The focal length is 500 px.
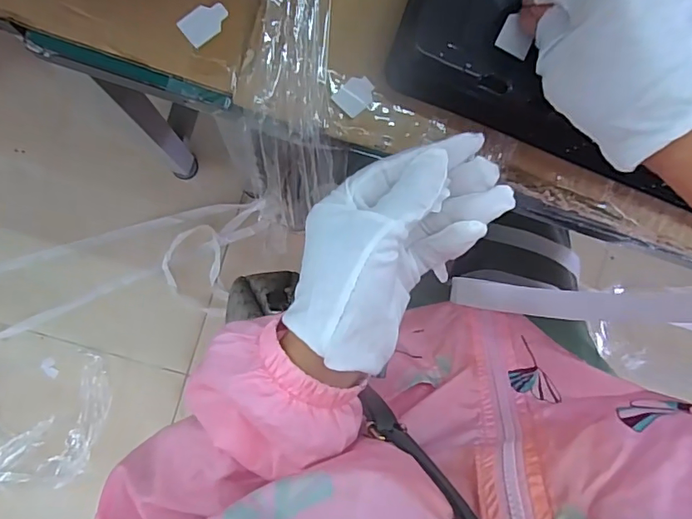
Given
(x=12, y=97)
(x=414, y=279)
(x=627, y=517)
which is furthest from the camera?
(x=12, y=97)

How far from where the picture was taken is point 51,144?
3.250 ft

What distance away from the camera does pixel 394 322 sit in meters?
0.251

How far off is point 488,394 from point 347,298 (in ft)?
0.563

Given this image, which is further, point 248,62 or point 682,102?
point 248,62

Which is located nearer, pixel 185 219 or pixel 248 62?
pixel 248 62

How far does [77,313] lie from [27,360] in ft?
0.438

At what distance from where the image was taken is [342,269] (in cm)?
23.7

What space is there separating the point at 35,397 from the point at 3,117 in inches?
22.40

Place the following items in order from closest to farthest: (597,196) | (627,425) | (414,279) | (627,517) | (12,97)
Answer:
(627,517)
(627,425)
(414,279)
(597,196)
(12,97)

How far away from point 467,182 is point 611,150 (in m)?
0.066

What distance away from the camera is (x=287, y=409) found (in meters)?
0.239

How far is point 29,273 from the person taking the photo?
3.249 feet

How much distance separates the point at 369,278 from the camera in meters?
0.234

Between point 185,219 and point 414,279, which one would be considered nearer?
point 414,279

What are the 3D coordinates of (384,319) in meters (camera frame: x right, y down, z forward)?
(0.018, 0.030, 0.245)

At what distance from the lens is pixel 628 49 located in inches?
7.97

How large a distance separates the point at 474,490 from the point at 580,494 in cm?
5.0

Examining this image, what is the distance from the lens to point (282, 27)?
282 mm

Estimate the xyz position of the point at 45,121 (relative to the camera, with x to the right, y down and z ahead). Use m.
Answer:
(-0.606, -0.278, 0.978)

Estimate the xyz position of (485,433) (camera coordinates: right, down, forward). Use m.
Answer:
(0.087, 0.110, 0.315)

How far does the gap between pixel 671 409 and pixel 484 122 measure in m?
0.180

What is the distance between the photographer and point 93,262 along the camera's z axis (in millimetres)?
1001
